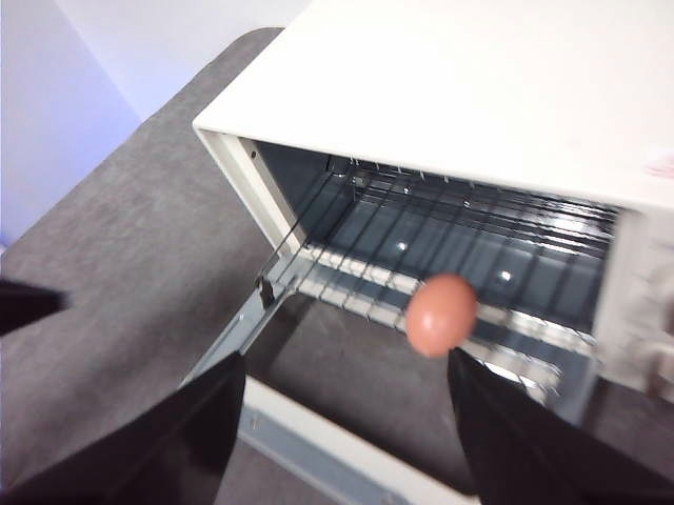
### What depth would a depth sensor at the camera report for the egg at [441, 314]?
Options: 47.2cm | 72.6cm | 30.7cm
30.7cm

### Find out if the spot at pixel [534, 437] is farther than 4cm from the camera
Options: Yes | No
Yes

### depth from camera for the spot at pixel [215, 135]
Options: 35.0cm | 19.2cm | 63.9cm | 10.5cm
35.0cm

